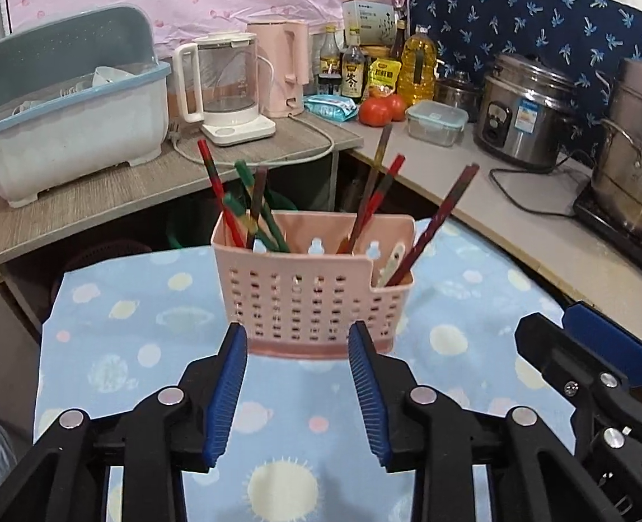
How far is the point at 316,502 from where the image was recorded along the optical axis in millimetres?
251

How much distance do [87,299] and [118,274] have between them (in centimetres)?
6.4

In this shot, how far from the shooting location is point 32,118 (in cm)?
36.8

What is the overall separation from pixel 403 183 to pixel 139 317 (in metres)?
0.525

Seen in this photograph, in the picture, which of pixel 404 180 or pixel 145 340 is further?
pixel 404 180

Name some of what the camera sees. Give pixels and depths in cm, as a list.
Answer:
- cloth [117, 336]: 36.2 cm

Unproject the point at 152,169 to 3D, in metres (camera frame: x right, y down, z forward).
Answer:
(-0.311, -0.168, 0.568)

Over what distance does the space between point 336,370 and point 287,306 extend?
0.099 metres

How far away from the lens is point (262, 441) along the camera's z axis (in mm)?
294

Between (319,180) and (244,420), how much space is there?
2.083 ft

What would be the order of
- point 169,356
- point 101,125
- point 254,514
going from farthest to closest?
point 101,125 > point 169,356 > point 254,514

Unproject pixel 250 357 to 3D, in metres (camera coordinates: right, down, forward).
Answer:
(-0.077, 0.108, 0.367)

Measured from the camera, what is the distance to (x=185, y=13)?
2.089ft

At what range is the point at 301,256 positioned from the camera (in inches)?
11.09

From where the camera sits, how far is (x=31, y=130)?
38.1cm

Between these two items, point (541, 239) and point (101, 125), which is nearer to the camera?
point (101, 125)

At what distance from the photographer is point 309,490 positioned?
259mm

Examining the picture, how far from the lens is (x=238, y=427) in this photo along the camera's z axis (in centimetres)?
30.2
